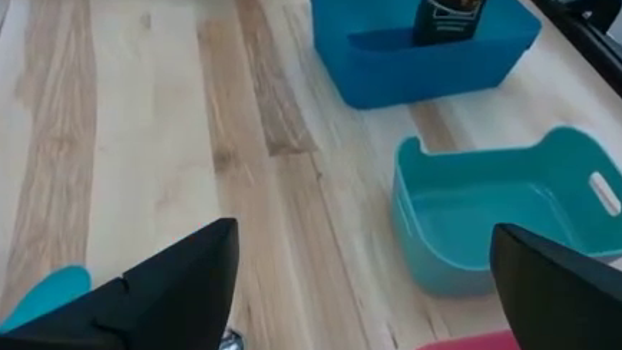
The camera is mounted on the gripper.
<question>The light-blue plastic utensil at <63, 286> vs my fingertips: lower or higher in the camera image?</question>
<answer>Lower</answer>
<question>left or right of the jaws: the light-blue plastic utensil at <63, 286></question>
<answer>left</answer>
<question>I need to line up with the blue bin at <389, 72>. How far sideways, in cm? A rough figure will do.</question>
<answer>4 right</answer>
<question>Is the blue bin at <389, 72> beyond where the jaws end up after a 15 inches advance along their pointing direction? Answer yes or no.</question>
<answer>No</answer>
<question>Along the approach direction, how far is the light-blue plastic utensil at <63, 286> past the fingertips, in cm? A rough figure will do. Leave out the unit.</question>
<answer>13</answer>
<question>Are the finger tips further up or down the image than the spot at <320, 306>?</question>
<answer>Up</answer>
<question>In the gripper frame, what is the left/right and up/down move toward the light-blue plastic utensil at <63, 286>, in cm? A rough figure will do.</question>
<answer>16 left, 11 down</answer>
